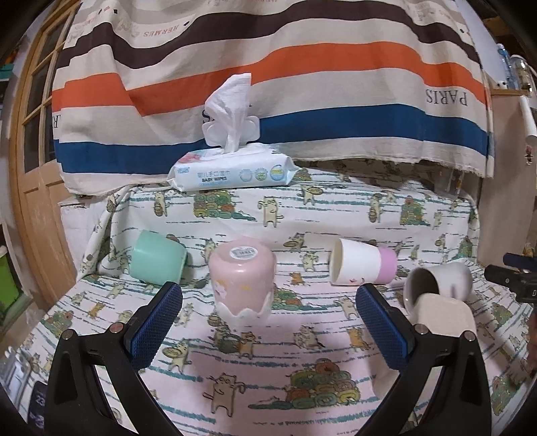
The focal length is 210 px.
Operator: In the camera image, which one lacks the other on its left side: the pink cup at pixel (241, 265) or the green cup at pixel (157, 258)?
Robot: the green cup
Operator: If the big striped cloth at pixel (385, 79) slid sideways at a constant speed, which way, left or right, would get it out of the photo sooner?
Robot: right
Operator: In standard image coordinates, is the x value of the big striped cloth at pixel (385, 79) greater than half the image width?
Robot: yes
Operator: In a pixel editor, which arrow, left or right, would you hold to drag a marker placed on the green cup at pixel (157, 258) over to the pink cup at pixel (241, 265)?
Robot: right
